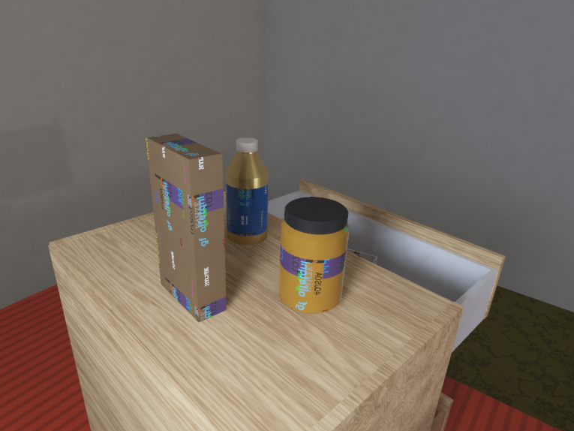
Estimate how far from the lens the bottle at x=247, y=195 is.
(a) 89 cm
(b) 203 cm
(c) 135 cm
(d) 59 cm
(d) 59 cm
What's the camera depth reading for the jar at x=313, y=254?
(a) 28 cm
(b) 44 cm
(b) 44 cm
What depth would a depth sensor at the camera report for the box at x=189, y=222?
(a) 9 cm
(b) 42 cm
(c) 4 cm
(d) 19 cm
(b) 42 cm
